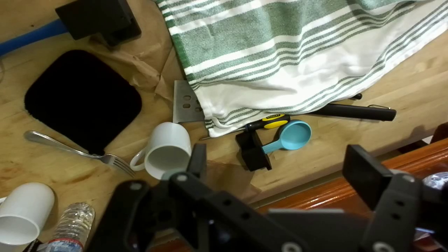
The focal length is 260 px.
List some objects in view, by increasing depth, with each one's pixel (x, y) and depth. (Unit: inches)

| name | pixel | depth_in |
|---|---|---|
| black plastic part | [114, 20] | 14.4 |
| brown paper | [151, 58] | 17.4 |
| striped kitchen towel | [244, 62] | 17.8 |
| white mug | [168, 148] | 18.8 |
| white mug | [23, 213] | 19.0 |
| clear plastic bottle | [71, 234] | 20.7 |
| yellow black screwdriver | [274, 121] | 20.9 |
| metal fork | [111, 160] | 21.1 |
| black plastic part | [330, 109] | 21.5 |
| black plastic part | [252, 155] | 21.6 |
| blue measuring spoon | [295, 134] | 22.3 |
| brown paper | [233, 179] | 24.5 |

